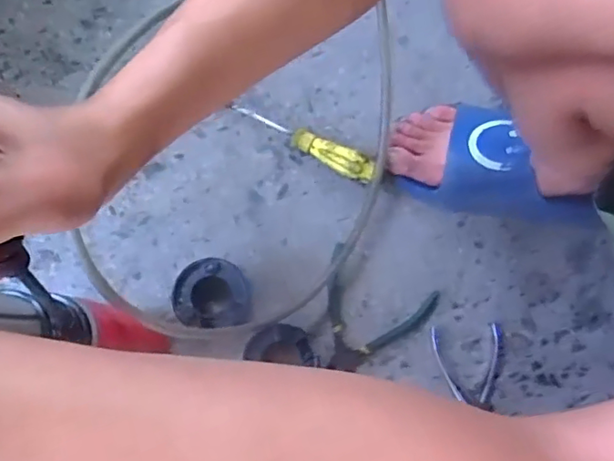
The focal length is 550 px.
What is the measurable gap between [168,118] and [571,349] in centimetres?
53.8

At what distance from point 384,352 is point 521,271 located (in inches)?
7.32

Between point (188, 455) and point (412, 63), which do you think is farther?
point (412, 63)

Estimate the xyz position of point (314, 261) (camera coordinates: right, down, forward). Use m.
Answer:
(0.009, 0.034, 0.616)

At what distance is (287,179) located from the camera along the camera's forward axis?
0.645m

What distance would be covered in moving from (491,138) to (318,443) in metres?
0.503

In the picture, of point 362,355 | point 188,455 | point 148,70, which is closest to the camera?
point 188,455

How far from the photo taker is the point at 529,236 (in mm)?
646

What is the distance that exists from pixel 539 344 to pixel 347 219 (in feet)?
0.847

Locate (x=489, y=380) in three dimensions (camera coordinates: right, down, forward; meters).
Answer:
(0.203, 0.166, 0.609)

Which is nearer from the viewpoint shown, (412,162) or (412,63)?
(412,162)

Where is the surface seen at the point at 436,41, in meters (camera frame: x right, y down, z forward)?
(0.165, -0.240, 0.696)

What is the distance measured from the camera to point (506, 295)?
63.0 centimetres

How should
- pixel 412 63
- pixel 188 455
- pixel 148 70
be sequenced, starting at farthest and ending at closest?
pixel 412 63
pixel 148 70
pixel 188 455

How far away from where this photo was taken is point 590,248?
0.641 metres

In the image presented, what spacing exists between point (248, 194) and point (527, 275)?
13.32 inches

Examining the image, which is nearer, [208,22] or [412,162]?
[208,22]

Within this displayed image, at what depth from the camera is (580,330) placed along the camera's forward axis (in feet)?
2.048

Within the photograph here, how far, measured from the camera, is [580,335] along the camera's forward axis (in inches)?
24.53

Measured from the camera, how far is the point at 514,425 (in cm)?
19.5

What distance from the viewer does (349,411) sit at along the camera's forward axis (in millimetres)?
163

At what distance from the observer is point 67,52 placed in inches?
26.09

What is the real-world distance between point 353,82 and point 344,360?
1.078 feet
